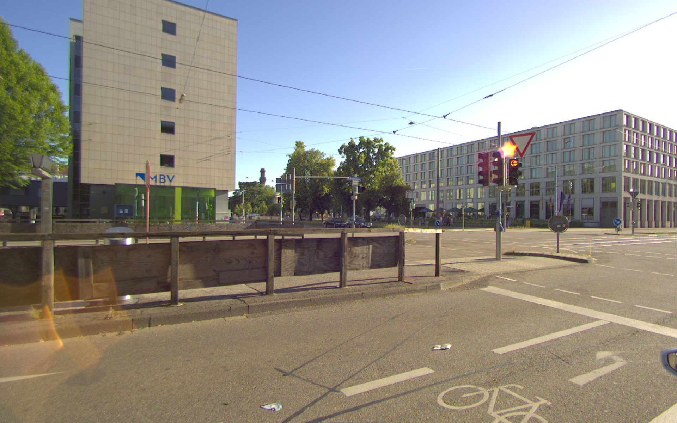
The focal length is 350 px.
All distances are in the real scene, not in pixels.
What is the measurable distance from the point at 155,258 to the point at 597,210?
88582 mm

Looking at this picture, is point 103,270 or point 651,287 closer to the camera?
point 103,270

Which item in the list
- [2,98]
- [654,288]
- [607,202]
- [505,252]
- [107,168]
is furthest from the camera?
[607,202]

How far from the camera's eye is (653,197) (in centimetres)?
7943

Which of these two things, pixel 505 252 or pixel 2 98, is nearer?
pixel 505 252

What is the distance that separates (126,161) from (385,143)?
46.3 meters

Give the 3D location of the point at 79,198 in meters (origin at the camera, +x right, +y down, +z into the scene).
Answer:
(-32.62, -1.79, 43.34)

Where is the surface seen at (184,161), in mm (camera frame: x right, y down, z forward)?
(-16497, -5329, 36578)

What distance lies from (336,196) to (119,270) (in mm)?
68263

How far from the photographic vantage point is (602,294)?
670cm

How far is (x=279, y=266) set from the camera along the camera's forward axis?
588 cm

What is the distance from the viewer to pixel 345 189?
228ft

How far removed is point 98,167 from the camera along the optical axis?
3280 cm

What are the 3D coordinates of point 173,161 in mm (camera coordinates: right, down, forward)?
(-17392, -5219, 36032)

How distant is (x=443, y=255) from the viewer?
12.1m

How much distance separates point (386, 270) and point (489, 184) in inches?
205

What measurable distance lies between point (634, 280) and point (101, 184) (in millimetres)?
39159

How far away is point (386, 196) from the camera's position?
58816 mm

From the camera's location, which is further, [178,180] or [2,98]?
[178,180]

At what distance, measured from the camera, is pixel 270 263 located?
579cm

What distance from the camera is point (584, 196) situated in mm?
74825

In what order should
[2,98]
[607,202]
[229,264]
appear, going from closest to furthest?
[229,264] → [2,98] → [607,202]

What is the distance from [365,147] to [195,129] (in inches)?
1401
